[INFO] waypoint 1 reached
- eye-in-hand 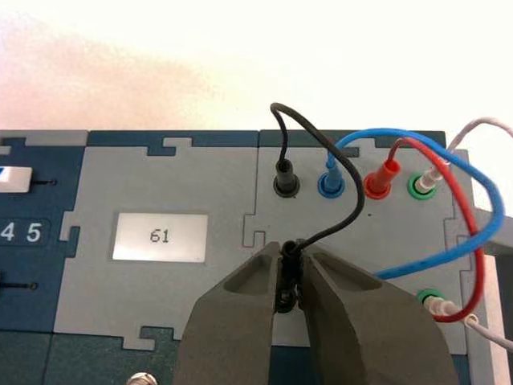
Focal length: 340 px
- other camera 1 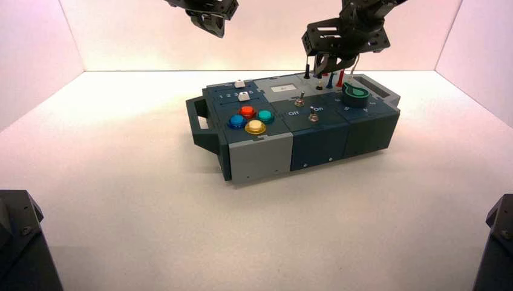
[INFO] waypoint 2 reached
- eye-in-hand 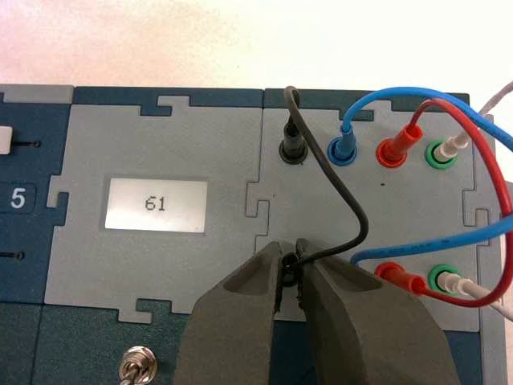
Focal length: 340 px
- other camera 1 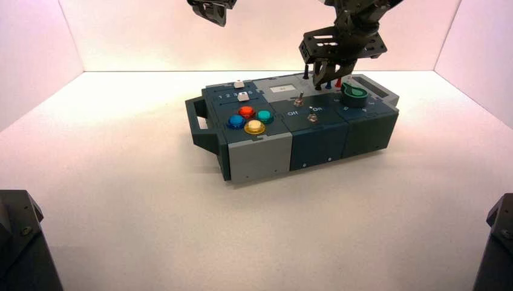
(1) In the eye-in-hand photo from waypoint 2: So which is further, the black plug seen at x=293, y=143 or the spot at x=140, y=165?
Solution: The spot at x=140, y=165.
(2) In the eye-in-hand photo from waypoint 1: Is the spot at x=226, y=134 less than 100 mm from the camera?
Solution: No.
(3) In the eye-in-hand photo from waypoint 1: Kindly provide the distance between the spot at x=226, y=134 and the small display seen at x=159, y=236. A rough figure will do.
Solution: 67 mm.
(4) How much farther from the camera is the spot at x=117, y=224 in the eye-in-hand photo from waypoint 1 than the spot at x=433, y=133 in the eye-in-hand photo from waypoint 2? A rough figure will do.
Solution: 27 mm.
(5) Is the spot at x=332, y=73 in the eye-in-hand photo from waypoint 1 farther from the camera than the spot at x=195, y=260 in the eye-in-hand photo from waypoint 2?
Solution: Yes.
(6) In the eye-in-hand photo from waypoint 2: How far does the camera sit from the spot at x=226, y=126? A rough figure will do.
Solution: 172 mm.
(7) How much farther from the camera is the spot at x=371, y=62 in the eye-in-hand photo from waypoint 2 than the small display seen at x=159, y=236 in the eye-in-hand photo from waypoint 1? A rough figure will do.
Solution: 77 mm.
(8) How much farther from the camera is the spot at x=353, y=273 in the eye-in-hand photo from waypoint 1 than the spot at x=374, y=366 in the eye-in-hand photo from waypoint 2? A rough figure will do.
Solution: 31 mm.
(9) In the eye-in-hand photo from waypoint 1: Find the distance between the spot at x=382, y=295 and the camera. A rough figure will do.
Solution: 84 mm.
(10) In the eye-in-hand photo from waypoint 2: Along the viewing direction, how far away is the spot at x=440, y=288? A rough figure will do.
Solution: 149 mm.
